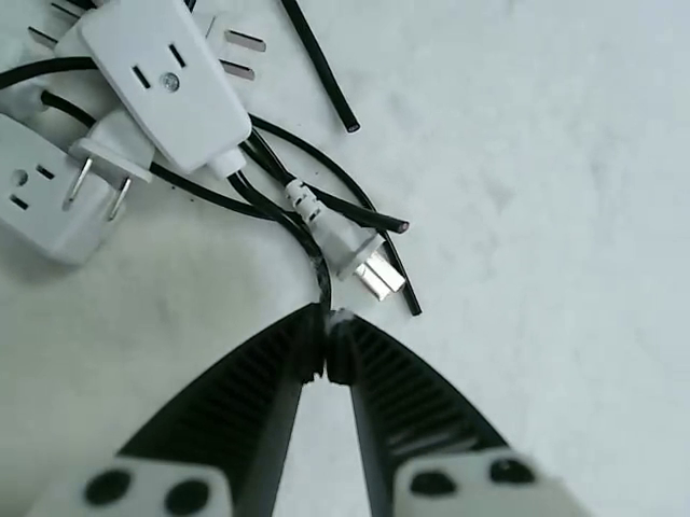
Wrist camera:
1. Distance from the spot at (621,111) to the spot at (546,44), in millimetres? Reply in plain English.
The Euclidean distance from the spot at (546,44) to the spot at (621,111) measures 44 millimetres.
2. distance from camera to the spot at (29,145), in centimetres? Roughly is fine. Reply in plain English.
The camera is separated from the spot at (29,145) by 16 centimetres.
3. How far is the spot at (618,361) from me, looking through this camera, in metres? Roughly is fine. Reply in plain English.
The spot at (618,361) is at a depth of 0.20 metres.
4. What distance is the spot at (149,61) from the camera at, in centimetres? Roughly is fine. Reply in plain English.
Looking through the camera, the spot at (149,61) is about 14 centimetres away.
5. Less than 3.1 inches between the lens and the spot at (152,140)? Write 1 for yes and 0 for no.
0
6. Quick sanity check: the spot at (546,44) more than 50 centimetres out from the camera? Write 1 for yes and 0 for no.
0
